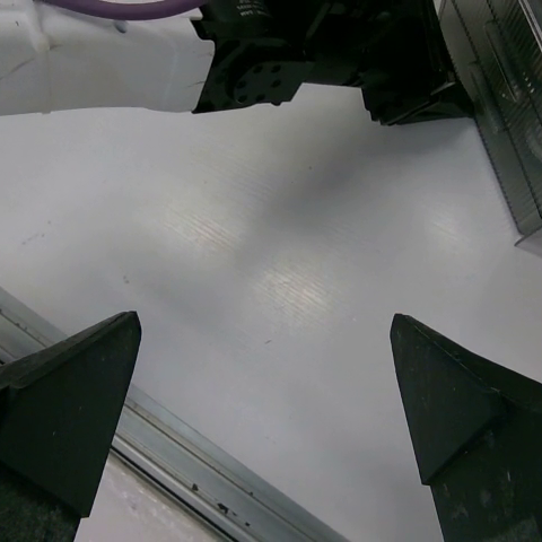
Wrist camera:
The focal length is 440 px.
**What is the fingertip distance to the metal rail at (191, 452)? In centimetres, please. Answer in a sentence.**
Measured at the fingertips, my distance to the metal rail at (191, 452) is 33cm.

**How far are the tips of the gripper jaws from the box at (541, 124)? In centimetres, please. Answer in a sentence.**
Measured from the fingertips, the box at (541, 124) is 28cm away.

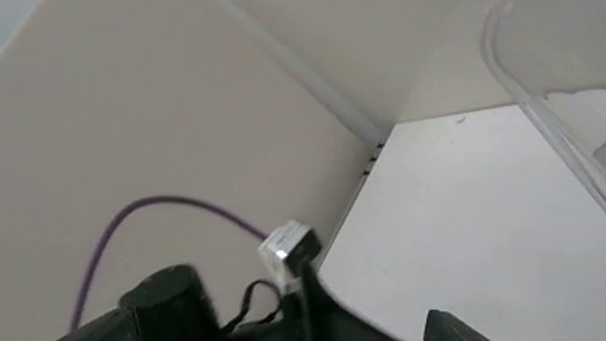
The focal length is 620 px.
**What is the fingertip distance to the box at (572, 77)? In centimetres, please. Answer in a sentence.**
Measured at the fingertips, my distance to the box at (572, 77) is 40cm.

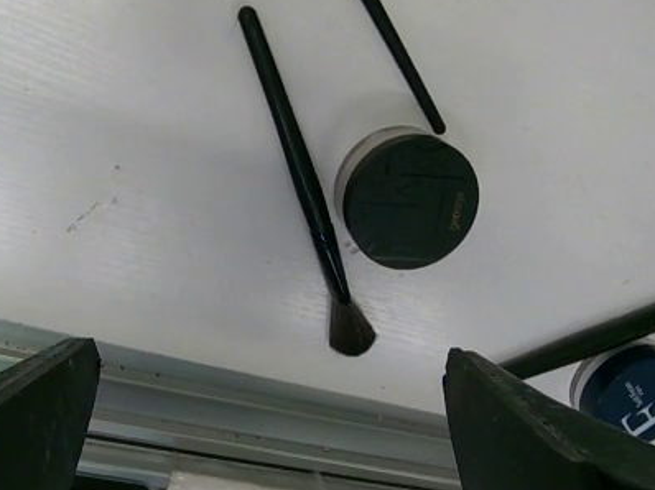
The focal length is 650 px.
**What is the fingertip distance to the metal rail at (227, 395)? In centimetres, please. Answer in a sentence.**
Measured at the fingertips, my distance to the metal rail at (227, 395) is 23cm.

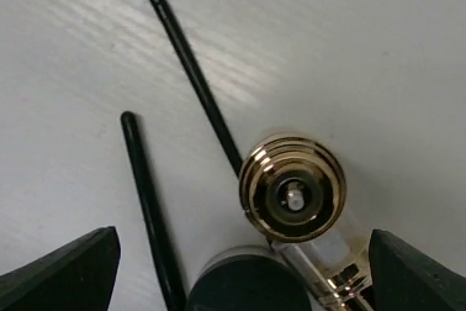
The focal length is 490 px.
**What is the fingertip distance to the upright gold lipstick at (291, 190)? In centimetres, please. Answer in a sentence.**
Measured at the fingertips, my distance to the upright gold lipstick at (291, 190) is 2cm.

